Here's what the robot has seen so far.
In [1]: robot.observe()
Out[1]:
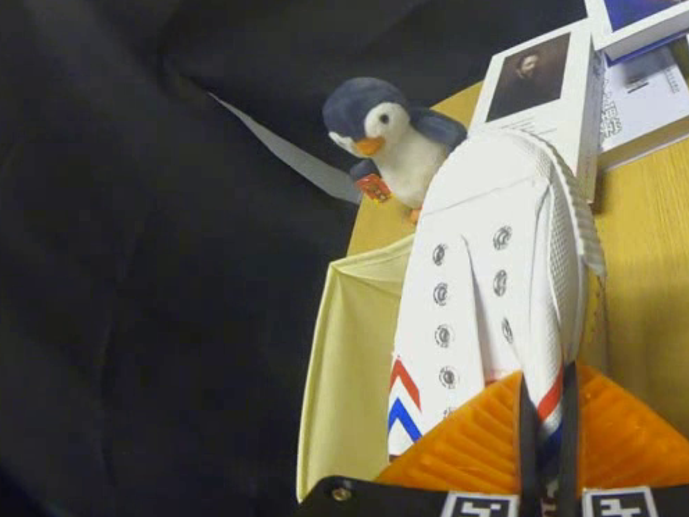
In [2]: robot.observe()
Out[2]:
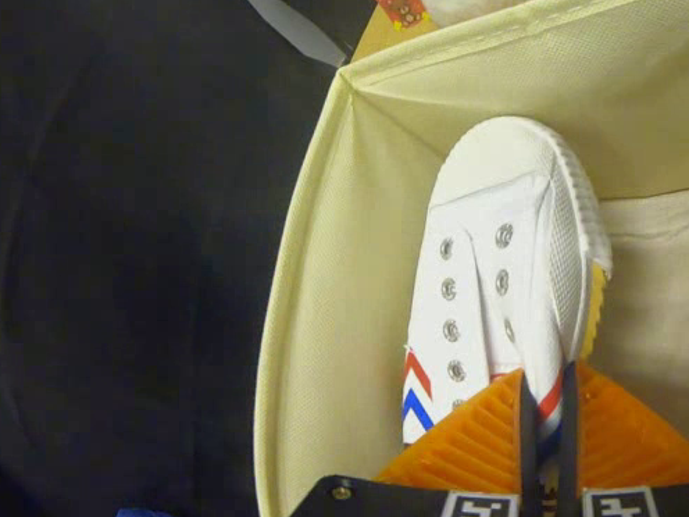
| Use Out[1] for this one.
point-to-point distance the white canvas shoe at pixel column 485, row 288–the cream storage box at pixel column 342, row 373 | 292mm |
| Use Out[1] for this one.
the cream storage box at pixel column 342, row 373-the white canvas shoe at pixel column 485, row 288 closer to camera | The white canvas shoe |
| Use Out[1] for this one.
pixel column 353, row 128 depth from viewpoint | 523mm |
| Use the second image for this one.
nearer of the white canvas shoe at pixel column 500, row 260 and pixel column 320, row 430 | The white canvas shoe at pixel column 500, row 260 |
